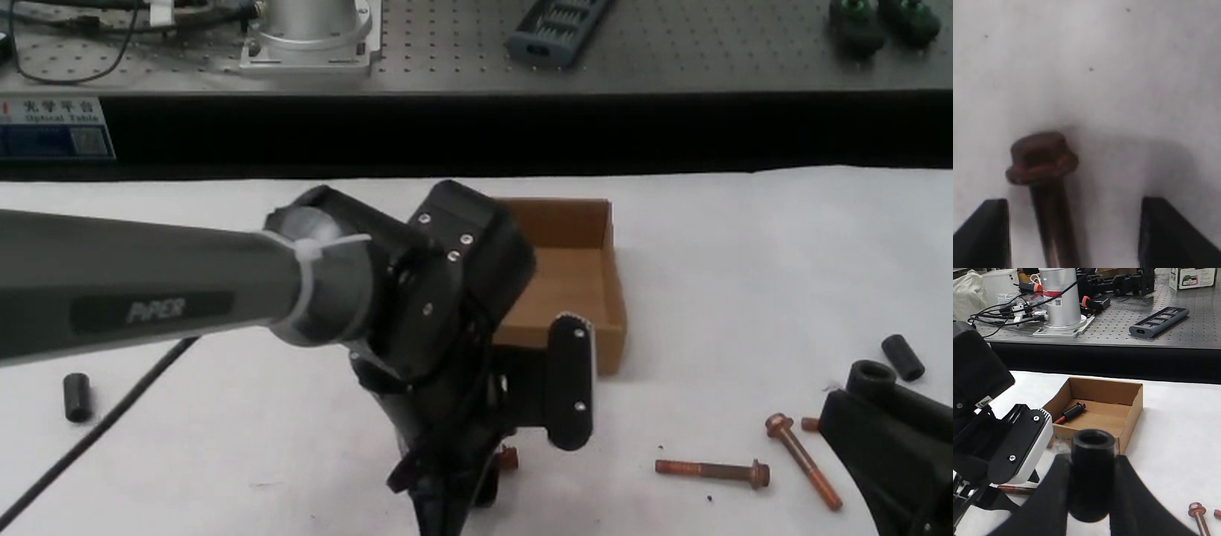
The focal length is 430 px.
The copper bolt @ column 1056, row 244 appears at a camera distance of 5 in.
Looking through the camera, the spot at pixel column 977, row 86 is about 6 in away.
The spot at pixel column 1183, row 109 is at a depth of 5 in.
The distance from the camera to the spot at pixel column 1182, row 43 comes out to 5 in.
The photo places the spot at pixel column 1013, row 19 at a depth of 5 in.
